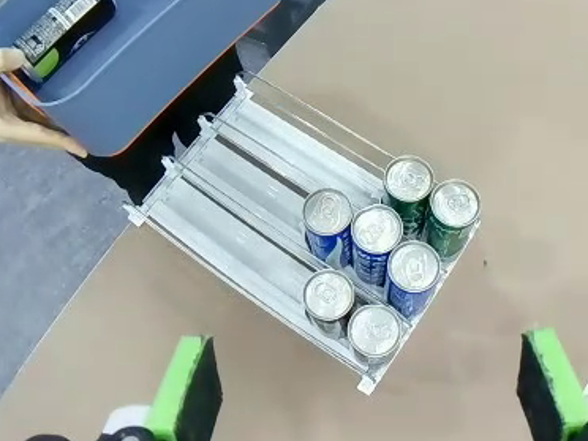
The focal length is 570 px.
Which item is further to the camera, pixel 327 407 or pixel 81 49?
pixel 327 407

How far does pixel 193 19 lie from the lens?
19.77 inches

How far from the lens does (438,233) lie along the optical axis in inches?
22.59

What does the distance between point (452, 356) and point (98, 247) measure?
52.84 inches

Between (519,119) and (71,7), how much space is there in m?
0.586

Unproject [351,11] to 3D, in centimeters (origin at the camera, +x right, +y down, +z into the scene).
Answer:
(8.4, -31.8, 82.7)

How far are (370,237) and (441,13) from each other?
1.470ft

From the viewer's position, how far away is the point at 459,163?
2.367 ft

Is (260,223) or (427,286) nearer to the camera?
(427,286)

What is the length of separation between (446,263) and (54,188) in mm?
1516

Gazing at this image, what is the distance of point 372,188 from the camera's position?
0.717m

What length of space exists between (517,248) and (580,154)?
17.2 cm

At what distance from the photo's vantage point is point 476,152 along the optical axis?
725mm

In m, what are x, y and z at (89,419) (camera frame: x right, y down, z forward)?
(-0.260, 0.250, 0.657)

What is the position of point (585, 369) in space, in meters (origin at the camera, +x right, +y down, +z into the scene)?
(0.345, 0.188, 0.611)

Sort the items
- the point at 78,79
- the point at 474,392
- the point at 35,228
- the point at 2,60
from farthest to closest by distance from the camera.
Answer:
1. the point at 35,228
2. the point at 474,392
3. the point at 78,79
4. the point at 2,60

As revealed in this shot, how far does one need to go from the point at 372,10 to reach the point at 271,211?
1.172ft

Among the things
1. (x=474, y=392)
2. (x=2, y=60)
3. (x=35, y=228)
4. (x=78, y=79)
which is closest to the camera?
(x=2, y=60)

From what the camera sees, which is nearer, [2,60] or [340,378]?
[2,60]

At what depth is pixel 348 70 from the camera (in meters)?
0.789

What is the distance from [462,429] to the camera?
0.609 meters

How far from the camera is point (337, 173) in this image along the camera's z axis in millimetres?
729

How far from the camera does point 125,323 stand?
2.284 ft
